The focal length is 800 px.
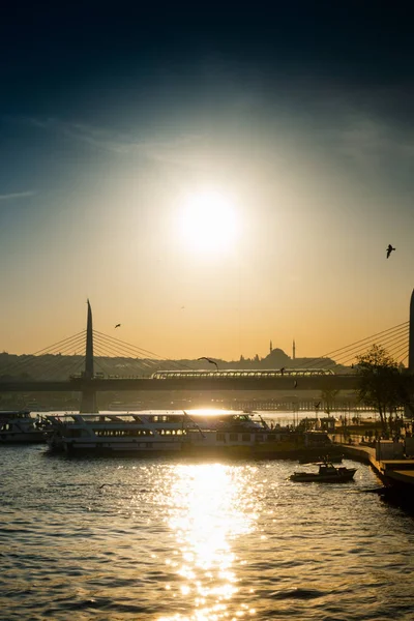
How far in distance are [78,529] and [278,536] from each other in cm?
1232

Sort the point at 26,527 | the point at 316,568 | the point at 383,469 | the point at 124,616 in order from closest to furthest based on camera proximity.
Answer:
1. the point at 124,616
2. the point at 316,568
3. the point at 26,527
4. the point at 383,469

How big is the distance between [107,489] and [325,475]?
19.2 metres

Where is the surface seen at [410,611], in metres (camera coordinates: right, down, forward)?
(8.26, 12.21, 32.53)

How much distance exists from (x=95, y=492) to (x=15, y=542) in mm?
20681

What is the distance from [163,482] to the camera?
73.5 meters

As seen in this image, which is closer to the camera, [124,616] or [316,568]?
[124,616]

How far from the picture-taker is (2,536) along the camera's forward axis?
4750 centimetres

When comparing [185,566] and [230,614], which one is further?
[185,566]

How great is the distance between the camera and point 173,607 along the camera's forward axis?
33.0m

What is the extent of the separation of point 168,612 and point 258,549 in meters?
12.0

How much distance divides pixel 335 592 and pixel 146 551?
12014mm

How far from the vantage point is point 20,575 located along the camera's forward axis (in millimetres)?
38406

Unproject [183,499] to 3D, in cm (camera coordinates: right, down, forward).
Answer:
(-184, 1489, 6316)

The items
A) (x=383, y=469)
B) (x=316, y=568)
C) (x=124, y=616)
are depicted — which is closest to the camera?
(x=124, y=616)

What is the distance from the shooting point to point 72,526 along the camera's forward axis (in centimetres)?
5012

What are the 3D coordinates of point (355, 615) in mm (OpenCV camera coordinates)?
(5927, 12165, 31969)

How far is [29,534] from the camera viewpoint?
47.9 m

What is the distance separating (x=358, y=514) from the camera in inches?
2117

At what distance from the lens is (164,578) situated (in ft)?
123

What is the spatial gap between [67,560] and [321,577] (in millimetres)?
13055

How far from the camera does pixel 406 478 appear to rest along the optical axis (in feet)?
186

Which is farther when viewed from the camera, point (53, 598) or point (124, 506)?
point (124, 506)
